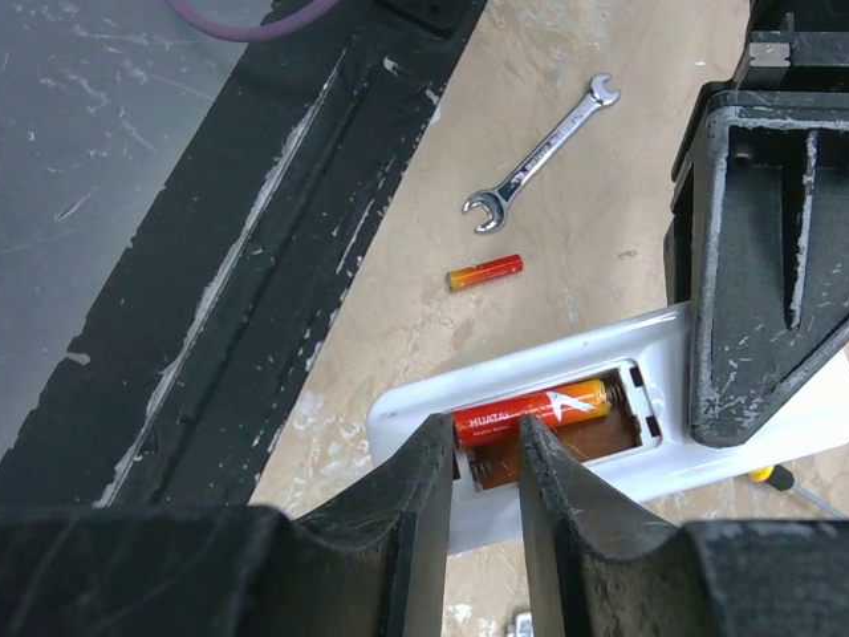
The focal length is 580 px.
1. lateral delta fingertips to the battery at (575, 404)
Reply in plain English.
The left/right gap between the gripper fingers and the battery at (575, 404) measures 2.3 cm right.
2. Along the approach vector, what's the offset from the TCP to the battery at (575, 404)? Reply in plain English.
The forward offset of the battery at (575, 404) from the gripper's fingertips along the approach axis is 0.7 cm.
3. How much approach distance remains between the fingertips and the wrench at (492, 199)? Reply in plain English.
The fingertips would draw level with the wrench after a forward move of 20.2 cm.
4. How much reach is still needed along the approach axis to get level with the screwdriver? Reply in plain English.
The along-axis distance from the fingertips to the screwdriver works out to 8.2 cm.
5. Figure out whether the screwdriver lies left or right of the hand. Reply in plain English.
Aligning the TCP with the screwdriver requires a shift to the right.
